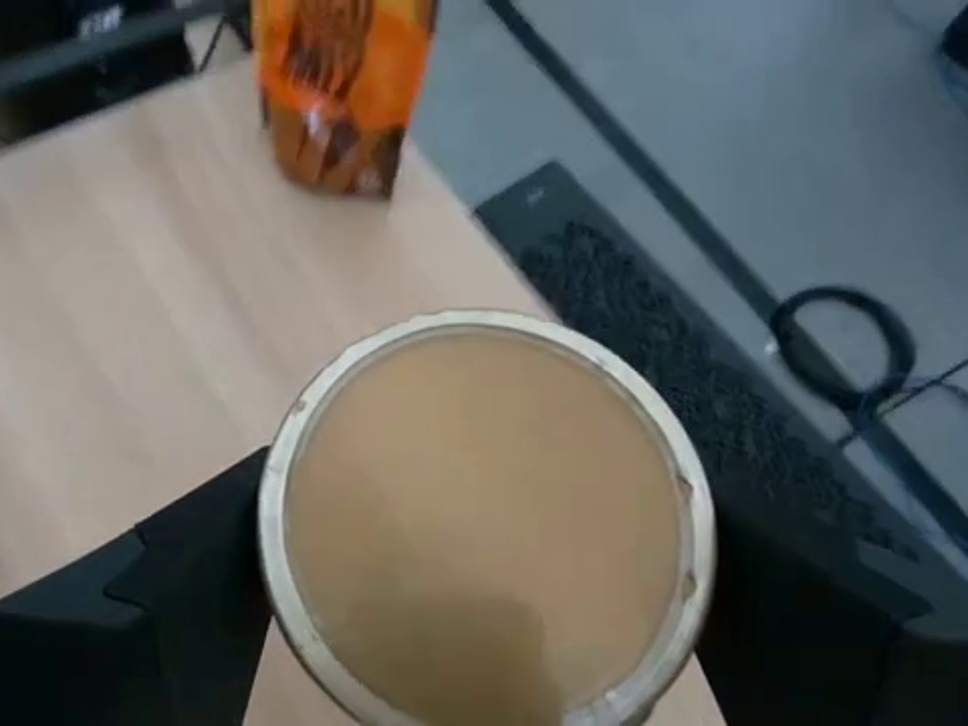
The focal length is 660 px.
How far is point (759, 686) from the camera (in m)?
0.079
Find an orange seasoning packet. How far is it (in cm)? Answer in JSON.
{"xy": [343, 49], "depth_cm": 21.3}
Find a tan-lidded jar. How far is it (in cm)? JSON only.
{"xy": [487, 511], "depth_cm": 8.6}
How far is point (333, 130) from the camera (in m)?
0.236
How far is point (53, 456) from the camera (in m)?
0.210
